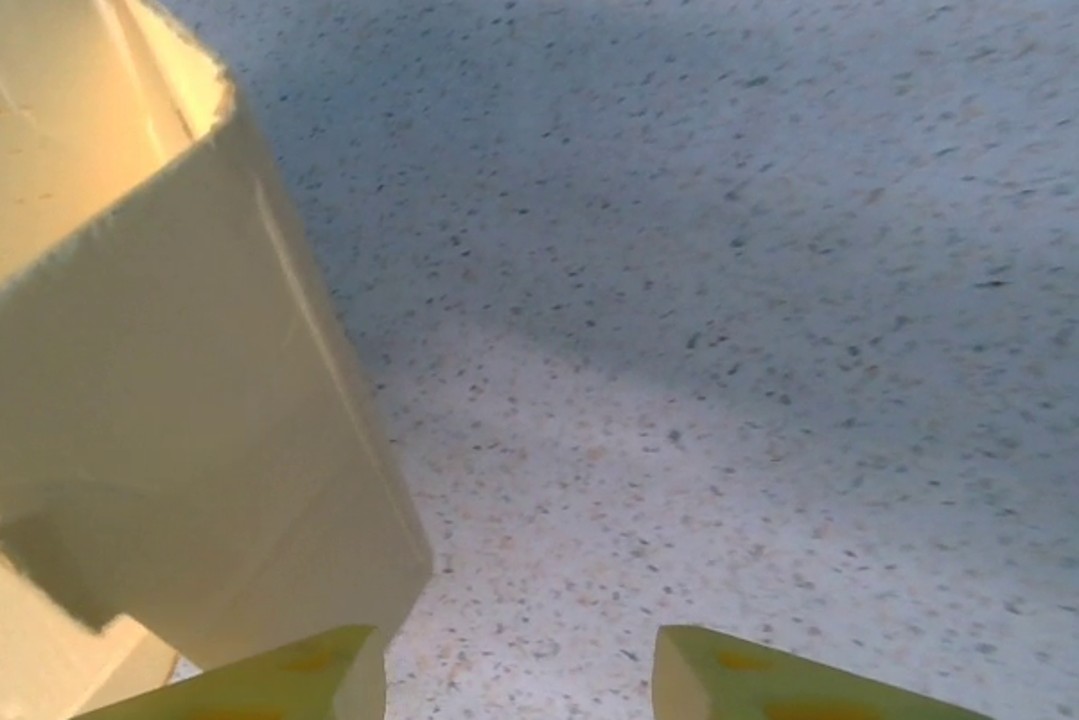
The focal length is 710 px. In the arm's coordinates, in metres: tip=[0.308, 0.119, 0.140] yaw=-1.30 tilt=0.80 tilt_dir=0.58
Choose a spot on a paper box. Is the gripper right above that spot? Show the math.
Paper box: at (115, 338)
Spot straight below the gripper: (648, 631)
Gap right in the picture ≈ -0.030 m
Gap up in the picture ≈ 0.033 m
Picture right, in the arm's axes = (cos(yaw), sin(yaw)) = (cos(-1.30), sin(-1.30)) = (0.267, -0.964)
Picture up, in the arm's axes = (-sin(yaw), cos(yaw)) = (0.964, 0.267)
Move = gap right × picture right + gap up × picture up = -0.030 × (0.267, -0.964) + 0.033 × (0.964, 0.267) = (0.024, 0.038) m
Goal = tip + move = (0.308, 0.119) + (0.024, 0.038) = (0.332, 0.157) m
Distance to move = √(0.024² + 0.038²) = 0.045 m
Lined up (within 0.02 m)? 0.045 ≥ 0.02, so no
